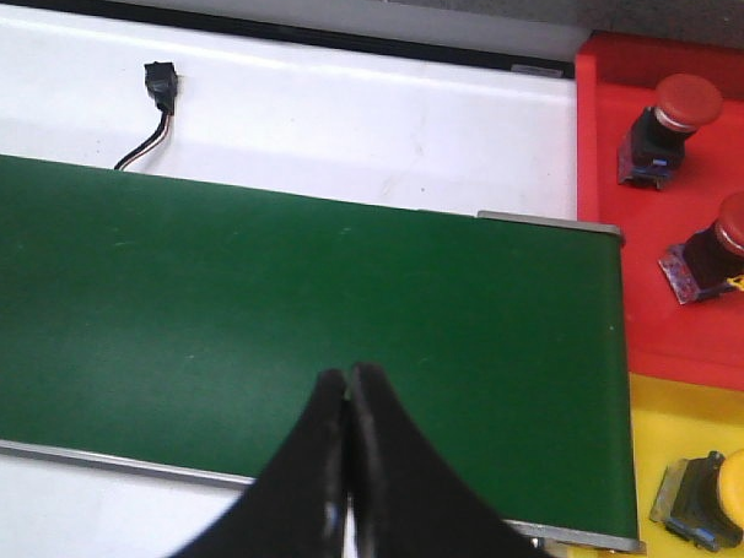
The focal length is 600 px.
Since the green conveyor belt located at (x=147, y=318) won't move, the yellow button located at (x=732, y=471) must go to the left in the image to meet it.
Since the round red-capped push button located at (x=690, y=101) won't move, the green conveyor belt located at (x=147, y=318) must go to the right in the image to meet it.
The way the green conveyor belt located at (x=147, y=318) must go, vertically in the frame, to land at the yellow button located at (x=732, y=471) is down.
